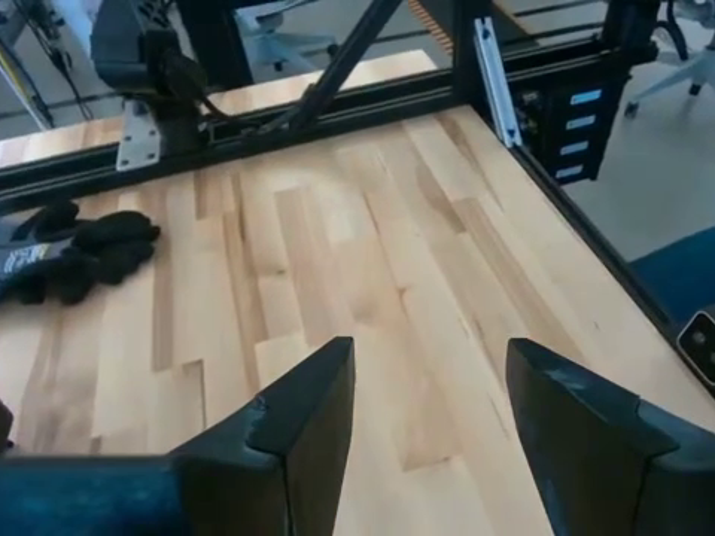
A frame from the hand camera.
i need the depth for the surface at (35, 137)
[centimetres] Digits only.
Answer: 68.8
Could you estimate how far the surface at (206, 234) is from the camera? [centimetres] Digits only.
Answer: 51.7
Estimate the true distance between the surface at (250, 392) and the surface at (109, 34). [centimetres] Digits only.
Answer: 39.5
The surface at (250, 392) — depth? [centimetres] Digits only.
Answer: 38.4
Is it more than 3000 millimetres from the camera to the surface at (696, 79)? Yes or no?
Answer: no
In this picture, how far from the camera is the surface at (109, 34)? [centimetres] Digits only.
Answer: 50.6
